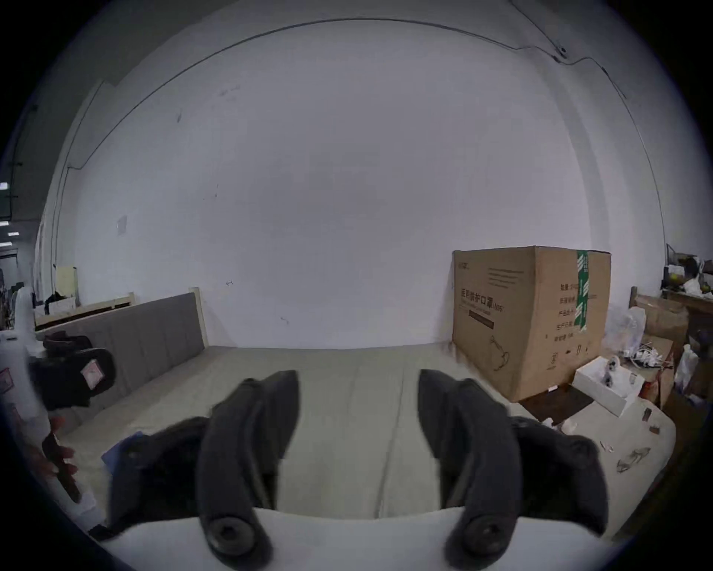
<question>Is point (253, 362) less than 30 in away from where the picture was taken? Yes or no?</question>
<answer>No.</answer>
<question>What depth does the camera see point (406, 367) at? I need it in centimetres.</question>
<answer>I'd estimate 85.6 cm.</answer>
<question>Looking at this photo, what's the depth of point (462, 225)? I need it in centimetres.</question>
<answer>About 102.0 cm.</answer>
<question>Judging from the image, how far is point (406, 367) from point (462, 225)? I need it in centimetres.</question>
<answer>The distance is about 78.7 cm.</answer>
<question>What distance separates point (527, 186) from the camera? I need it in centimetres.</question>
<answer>Its depth is about 93.6 cm.</answer>
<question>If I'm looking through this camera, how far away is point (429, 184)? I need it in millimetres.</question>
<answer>About 1001 mm.</answer>
